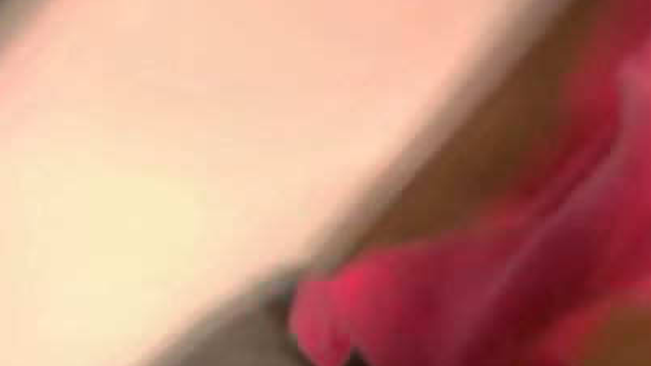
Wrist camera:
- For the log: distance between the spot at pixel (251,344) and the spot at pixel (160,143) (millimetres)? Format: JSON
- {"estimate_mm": 197}
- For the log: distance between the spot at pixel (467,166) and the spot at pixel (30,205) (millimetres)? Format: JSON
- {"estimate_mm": 396}
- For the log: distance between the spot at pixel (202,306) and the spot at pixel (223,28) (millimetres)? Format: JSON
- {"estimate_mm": 300}
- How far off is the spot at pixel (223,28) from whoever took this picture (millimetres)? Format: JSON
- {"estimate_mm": 461}
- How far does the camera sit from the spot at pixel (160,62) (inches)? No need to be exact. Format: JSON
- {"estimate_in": 18}
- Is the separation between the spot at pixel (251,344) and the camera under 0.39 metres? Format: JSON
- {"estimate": false}
